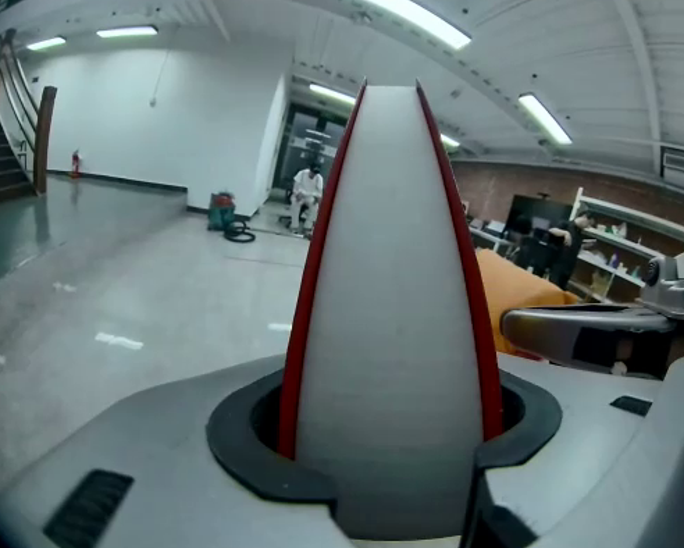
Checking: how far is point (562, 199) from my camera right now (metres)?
2.36 m
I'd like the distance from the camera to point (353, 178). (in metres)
0.09 m
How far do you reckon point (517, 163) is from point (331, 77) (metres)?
4.16 m
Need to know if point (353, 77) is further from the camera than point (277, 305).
yes
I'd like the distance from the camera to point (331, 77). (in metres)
2.83 m
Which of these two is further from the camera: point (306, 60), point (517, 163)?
point (517, 163)
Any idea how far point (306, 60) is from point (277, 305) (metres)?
3.83 m
